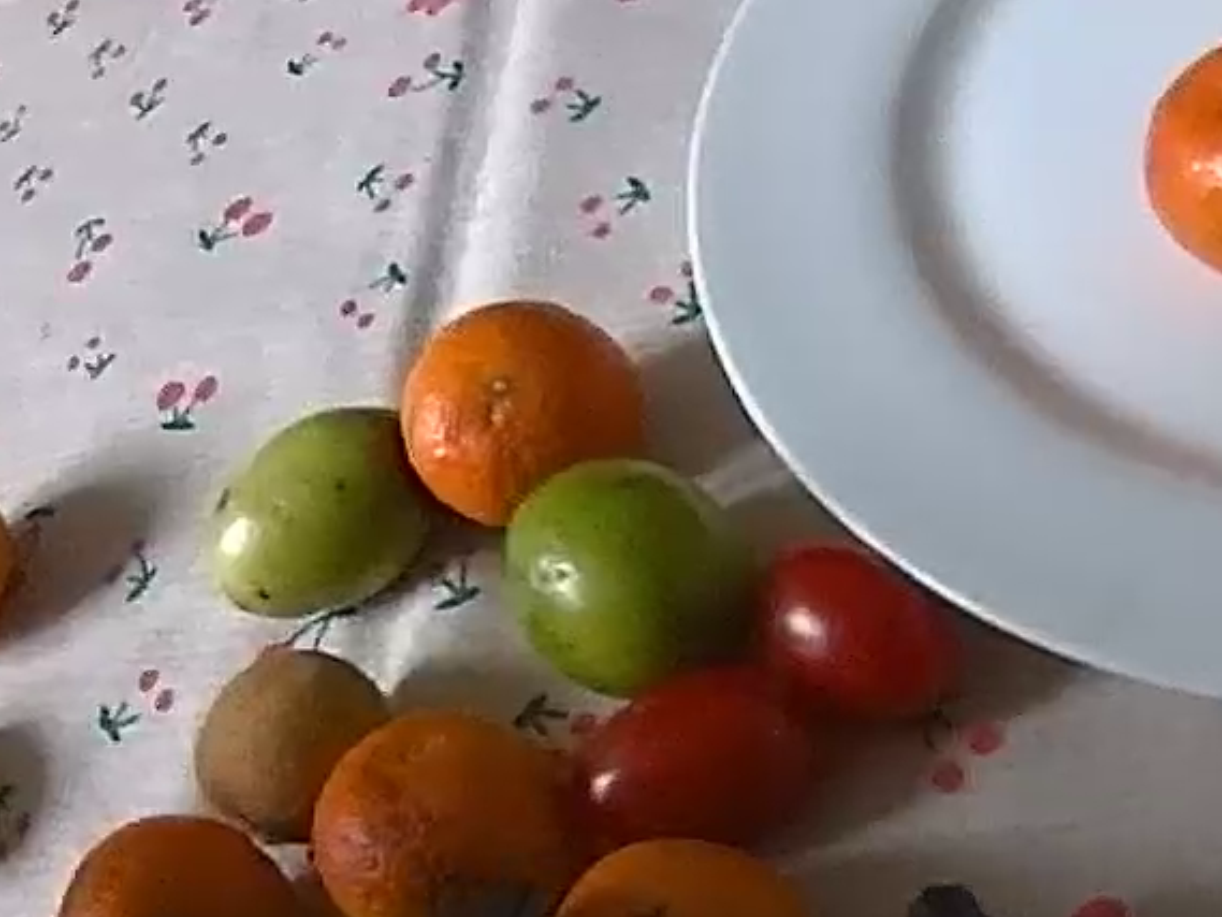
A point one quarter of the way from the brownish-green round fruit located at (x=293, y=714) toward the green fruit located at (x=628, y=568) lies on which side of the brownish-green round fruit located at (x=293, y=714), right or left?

right

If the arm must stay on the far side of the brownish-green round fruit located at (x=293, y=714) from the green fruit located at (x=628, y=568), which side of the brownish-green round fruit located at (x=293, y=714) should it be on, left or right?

left

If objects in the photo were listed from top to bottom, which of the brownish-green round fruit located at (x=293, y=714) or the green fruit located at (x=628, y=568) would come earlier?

the green fruit

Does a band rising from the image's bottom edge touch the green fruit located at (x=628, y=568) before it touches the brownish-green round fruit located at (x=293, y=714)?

no

